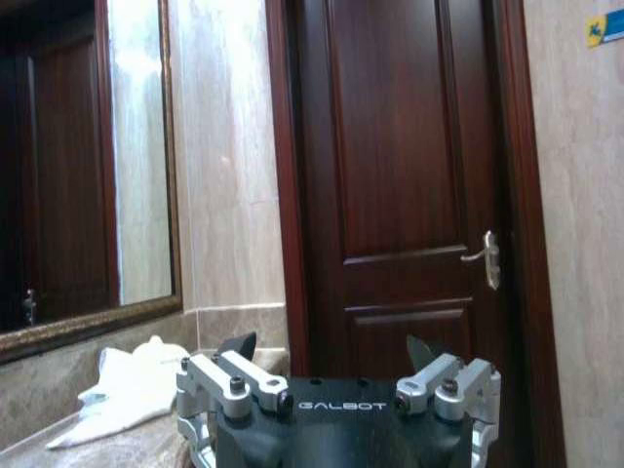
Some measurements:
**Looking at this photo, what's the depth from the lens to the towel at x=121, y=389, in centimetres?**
About 77.2 centimetres.

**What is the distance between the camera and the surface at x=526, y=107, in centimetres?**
About 97.3 centimetres.

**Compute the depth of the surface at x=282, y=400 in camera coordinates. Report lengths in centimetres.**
About 13.2 centimetres.

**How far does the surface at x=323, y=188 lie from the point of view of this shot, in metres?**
About 1.253 metres.

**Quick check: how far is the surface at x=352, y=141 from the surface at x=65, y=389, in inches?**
About 40.4 inches.

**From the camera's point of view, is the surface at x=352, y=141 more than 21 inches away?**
Yes.

